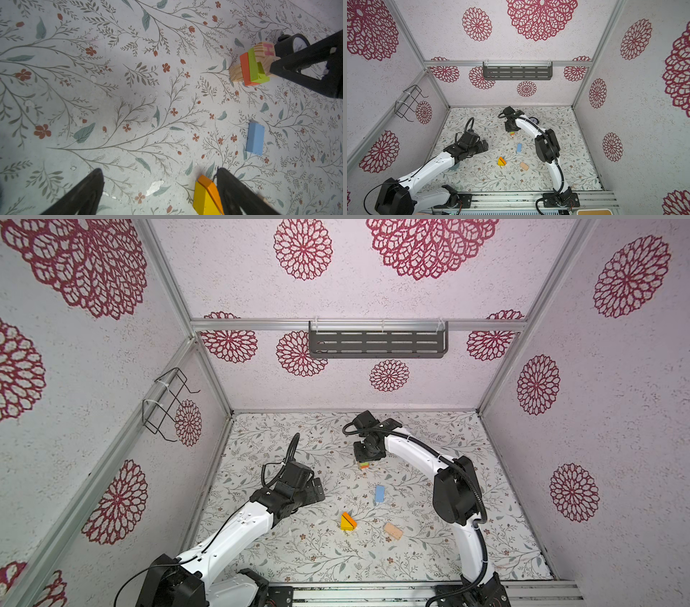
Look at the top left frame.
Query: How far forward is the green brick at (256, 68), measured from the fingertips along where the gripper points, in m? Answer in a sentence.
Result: The fingertips would come level with the green brick at (256, 68) after a forward move of 0.160 metres.
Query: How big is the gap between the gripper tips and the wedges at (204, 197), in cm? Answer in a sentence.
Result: The distance separating the wedges at (204, 197) from the fingertips is 14.8 centimetres.
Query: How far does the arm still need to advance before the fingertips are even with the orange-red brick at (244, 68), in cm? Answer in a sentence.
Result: The axial distance from the jaws to the orange-red brick at (244, 68) is 18.4 centimetres.
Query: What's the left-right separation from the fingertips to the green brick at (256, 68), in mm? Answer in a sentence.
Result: The lateral shift required before the jaws line up with the green brick at (256, 68) is 175 millimetres to the right.
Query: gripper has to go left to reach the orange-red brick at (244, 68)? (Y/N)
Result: N.
